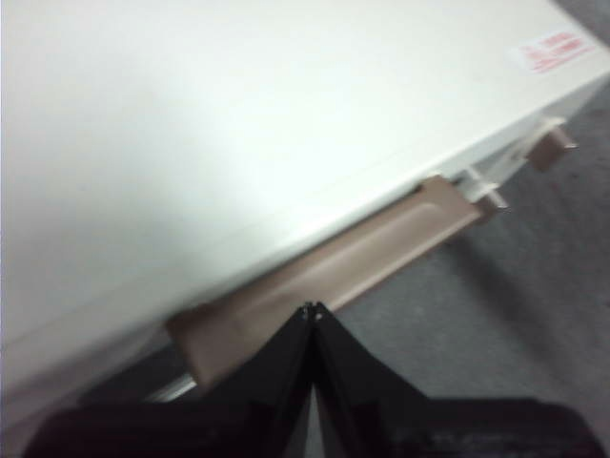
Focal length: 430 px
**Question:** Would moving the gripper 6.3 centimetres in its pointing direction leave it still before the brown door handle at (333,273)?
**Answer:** No

